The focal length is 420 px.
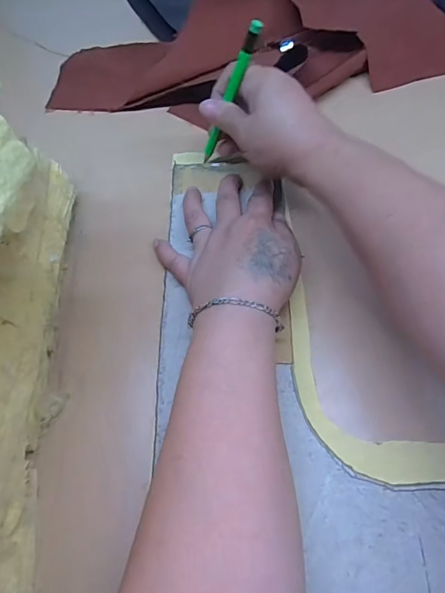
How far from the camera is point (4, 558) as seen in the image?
8.54 inches

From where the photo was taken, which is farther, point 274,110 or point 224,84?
point 224,84

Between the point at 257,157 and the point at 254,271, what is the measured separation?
87mm

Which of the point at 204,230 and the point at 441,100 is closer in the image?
the point at 204,230

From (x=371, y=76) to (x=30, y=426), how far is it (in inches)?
16.37

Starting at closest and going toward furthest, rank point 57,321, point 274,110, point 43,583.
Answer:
point 43,583, point 274,110, point 57,321

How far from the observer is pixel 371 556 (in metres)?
0.228

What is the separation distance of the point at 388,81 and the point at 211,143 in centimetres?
19.4

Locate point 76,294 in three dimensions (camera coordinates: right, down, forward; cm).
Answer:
(-11.1, -0.2, 31.7)

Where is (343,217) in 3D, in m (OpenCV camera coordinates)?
(0.073, -0.048, 0.251)

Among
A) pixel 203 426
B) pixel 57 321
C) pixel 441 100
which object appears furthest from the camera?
pixel 441 100

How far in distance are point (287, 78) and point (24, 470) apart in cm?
30.1

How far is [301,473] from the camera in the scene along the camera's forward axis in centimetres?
24.9

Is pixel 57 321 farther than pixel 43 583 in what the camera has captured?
Yes

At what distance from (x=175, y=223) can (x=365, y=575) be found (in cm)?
26.5

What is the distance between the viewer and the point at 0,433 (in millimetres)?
219

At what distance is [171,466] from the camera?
0.204 meters

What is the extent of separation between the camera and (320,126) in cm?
26.8

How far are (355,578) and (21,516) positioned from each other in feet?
0.618

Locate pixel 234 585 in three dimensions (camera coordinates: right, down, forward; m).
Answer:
(0.005, 0.117, 0.169)

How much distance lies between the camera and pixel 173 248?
12.49 inches

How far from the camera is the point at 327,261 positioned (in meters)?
0.315

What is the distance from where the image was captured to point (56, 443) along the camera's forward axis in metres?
0.264
